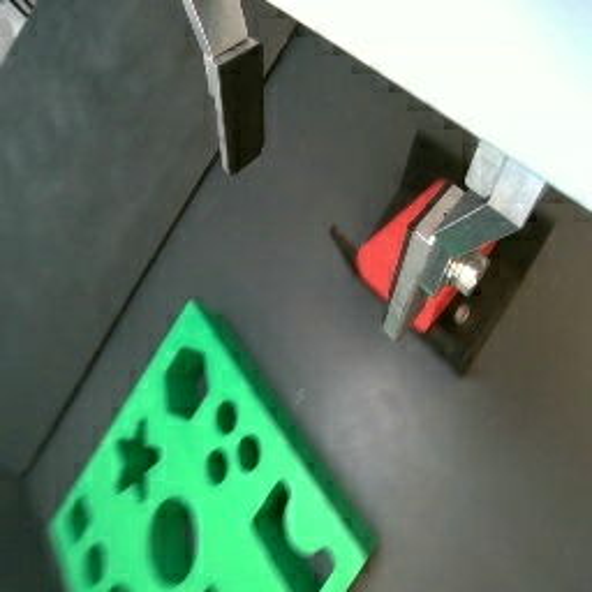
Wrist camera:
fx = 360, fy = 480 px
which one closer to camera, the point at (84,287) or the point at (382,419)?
Closer: the point at (382,419)
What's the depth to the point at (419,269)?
Approximately 11.4 centimeters.
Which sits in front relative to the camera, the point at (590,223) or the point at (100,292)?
Closer: the point at (590,223)
